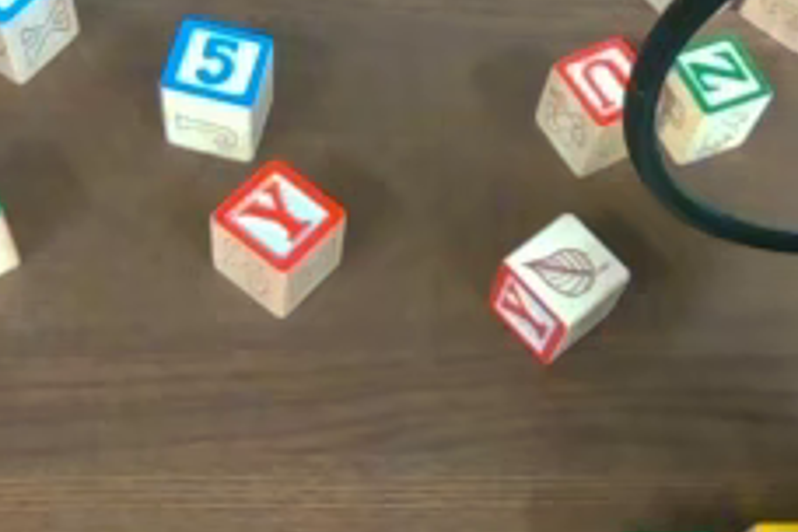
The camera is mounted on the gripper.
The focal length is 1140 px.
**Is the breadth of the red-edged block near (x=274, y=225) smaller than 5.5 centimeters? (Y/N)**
Y

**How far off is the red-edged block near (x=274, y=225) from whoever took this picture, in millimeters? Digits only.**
345

